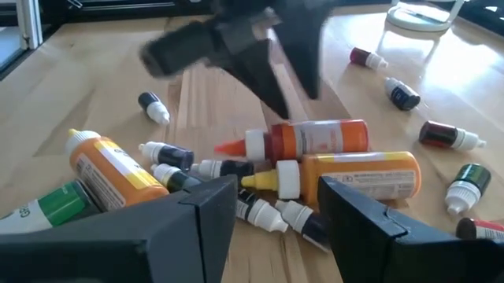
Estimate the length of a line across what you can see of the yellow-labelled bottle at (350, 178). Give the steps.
True size ≈ 12.4 cm
Edges: (242, 184), (419, 175)
Apparent size = √((419 − 242)² + (184 − 175)²) = 177 px
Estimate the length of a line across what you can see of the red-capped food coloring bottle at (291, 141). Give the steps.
True size ≈ 12.1 cm
Edges: (216, 151), (367, 132)
Apparent size = √((367 − 216)² + (151 − 132)²) = 152 px
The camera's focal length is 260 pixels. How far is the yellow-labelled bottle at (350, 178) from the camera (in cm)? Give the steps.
Depth = focal length × true size ÷ apparent size = 260 × 12.4 ÷ 177 = 18.2 cm
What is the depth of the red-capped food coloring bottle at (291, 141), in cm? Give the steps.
Depth = focal length × true size ÷ apparent size = 260 × 12.1 ÷ 152 = 20.7 cm
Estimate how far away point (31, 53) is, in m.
0.371
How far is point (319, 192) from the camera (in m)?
0.105
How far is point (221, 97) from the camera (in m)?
0.289
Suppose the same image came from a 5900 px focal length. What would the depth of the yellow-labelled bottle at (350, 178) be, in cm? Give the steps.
Depth = focal length × true size ÷ apparent size = 5900 × 12.4 ÷ 177 = 413.3 cm
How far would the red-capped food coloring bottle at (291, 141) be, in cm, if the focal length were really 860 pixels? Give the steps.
Depth = focal length × true size ÷ apparent size = 860 × 12.1 ÷ 152 = 68.5 cm
